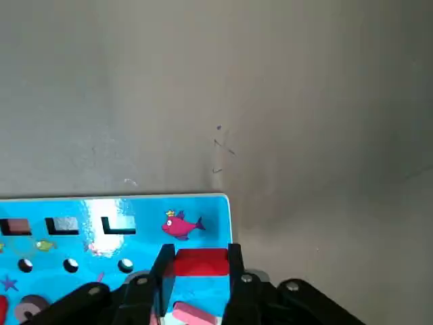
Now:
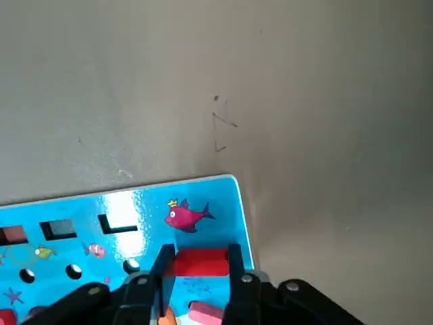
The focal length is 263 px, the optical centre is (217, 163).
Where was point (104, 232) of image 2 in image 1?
[105, 232]
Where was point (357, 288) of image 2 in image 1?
hidden
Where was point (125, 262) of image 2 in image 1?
[120, 261]
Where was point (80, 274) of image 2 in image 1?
[76, 268]
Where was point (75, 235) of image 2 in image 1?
[77, 233]
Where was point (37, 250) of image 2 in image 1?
[39, 243]
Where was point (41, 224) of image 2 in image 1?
[46, 219]
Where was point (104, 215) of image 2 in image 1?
[106, 217]
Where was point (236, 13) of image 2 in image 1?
[243, 60]
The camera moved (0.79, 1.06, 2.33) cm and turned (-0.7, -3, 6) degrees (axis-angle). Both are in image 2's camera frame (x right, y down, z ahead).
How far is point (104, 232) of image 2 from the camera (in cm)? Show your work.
In image 1: (105, 232)
Lens distortion: small
With the camera's turn undone = (105, 232) rotated by (0.7, 3, -6) degrees = (129, 238)
Disparity in x = 129 - 104 = 25 px
Pixels from centre = 129 - 217 = -88 px
Depth = (focal length * move right - pixels from centre * move ahead) / disparity = (263 * 0.79 - (-88) * 2.33) / 25 = (207.77 - (-205.04)) / 25 = 412.81 / 25 = 16.5 cm
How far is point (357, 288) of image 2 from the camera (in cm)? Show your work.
In image 1: hidden, so can't triangulate
Depth ≈ 16.1 cm
